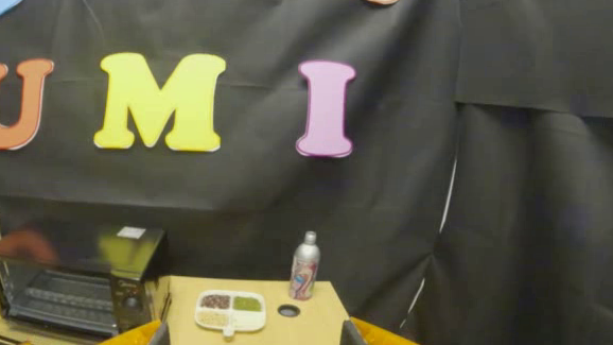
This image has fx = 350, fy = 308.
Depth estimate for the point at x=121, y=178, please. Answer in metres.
around 0.85 m
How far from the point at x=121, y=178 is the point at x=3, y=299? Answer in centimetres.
around 51 cm
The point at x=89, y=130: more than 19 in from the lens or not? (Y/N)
Y
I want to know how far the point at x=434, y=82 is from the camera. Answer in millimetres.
around 1043 mm
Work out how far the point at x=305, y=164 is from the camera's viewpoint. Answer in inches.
around 38 in
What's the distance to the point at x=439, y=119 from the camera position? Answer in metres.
around 1.06 m
